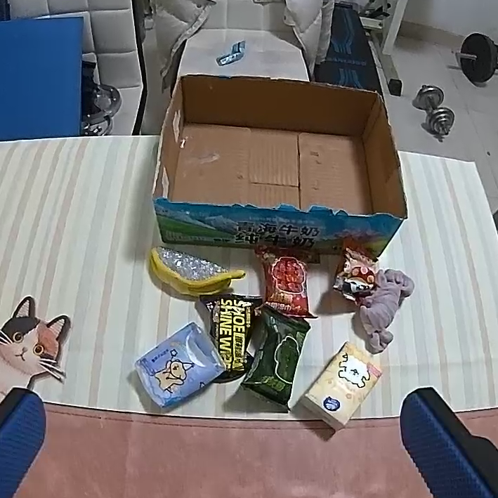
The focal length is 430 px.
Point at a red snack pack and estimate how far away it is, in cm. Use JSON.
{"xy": [287, 284], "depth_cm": 57.0}
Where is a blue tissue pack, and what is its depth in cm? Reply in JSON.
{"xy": [179, 366], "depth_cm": 51.2}
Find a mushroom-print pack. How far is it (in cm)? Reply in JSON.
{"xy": [355, 274], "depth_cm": 57.2}
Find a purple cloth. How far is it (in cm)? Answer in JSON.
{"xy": [384, 309], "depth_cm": 54.7}
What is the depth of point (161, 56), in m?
1.433
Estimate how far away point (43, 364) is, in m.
0.537
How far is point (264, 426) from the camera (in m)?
0.512
